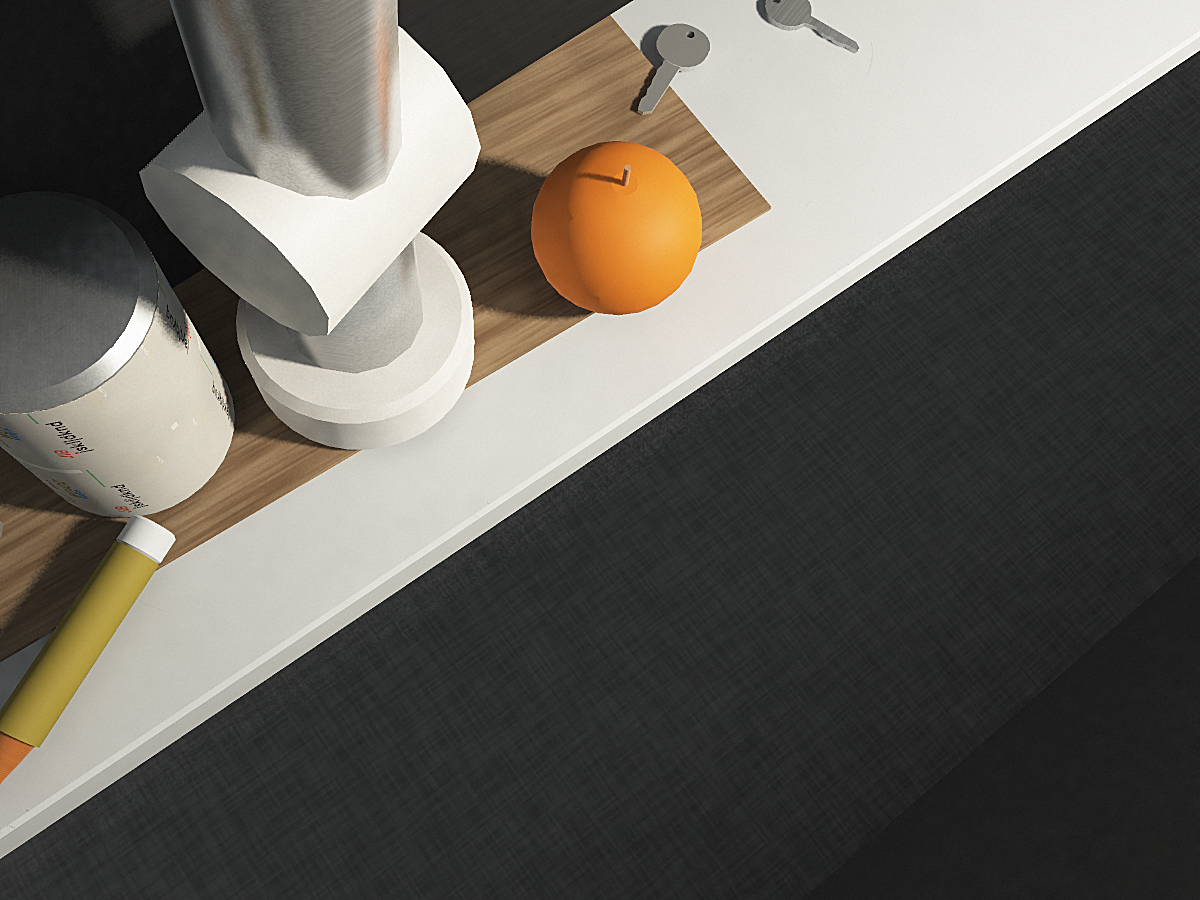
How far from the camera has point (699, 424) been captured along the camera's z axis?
4.246ft

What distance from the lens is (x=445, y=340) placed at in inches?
16.00

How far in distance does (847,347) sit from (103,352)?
3.719 ft

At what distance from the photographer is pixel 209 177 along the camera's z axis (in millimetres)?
284

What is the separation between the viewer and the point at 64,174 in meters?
0.356

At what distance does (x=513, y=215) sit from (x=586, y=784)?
0.808 meters

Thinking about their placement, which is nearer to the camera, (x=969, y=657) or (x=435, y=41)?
(x=435, y=41)

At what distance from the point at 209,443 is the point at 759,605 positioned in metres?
0.905

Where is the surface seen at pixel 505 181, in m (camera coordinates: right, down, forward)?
(-0.041, -0.117, 0.474)

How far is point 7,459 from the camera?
0.412 m

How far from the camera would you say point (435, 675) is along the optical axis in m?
1.164

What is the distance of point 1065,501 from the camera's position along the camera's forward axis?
1300mm

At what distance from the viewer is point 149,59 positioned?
34.4 cm

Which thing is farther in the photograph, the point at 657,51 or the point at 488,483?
the point at 657,51

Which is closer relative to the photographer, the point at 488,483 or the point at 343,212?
the point at 343,212

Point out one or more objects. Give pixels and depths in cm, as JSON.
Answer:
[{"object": "can", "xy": [102, 362], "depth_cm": 31.3}]

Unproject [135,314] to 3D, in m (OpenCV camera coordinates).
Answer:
(-0.136, -0.040, 0.319)

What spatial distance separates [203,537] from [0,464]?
0.272 ft
